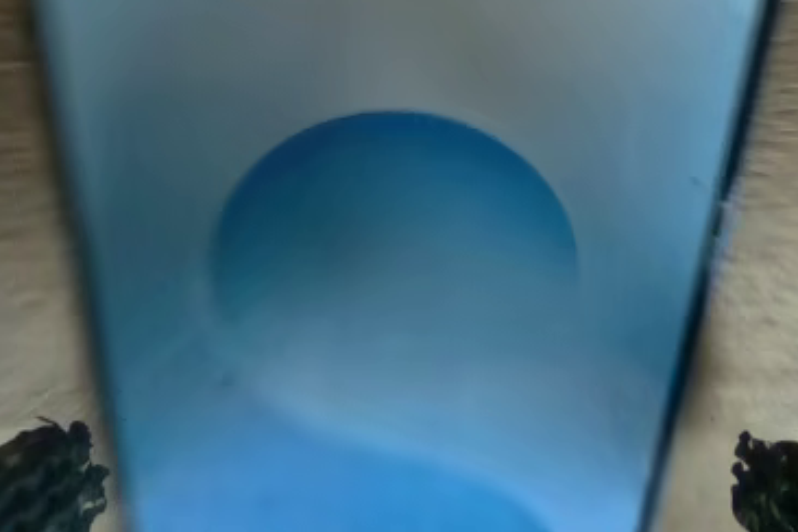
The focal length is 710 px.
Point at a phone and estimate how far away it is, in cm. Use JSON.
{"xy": [404, 38], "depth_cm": 8.1}
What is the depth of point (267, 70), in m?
0.082
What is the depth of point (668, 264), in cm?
9.4
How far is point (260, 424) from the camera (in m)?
0.102
